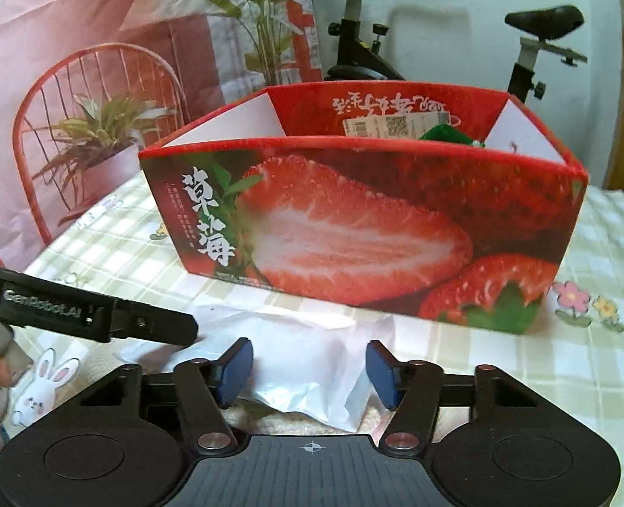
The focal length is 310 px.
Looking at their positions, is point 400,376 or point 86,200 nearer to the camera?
point 400,376

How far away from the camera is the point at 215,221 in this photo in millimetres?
235

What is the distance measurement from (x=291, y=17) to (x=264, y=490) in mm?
1059

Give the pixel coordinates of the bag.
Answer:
[307,359]

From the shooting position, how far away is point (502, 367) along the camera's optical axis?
17.5cm

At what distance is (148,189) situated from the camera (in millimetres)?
494

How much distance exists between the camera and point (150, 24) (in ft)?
1.645

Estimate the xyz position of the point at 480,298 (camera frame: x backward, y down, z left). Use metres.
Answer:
(-0.187, 0.028, -0.110)

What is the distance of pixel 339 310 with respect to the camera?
0.238m

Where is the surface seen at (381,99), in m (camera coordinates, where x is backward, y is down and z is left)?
(-0.337, -0.181, -0.081)

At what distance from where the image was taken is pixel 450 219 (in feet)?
0.531

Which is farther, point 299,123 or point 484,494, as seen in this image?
point 299,123

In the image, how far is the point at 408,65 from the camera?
3.609ft

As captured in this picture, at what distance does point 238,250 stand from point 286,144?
0.104 metres

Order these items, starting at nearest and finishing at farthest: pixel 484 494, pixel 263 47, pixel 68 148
1. pixel 484 494
2. pixel 68 148
3. pixel 263 47

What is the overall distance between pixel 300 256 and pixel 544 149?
0.632ft

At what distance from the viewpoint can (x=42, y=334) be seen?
0.833ft

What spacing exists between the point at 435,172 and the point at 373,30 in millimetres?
1001
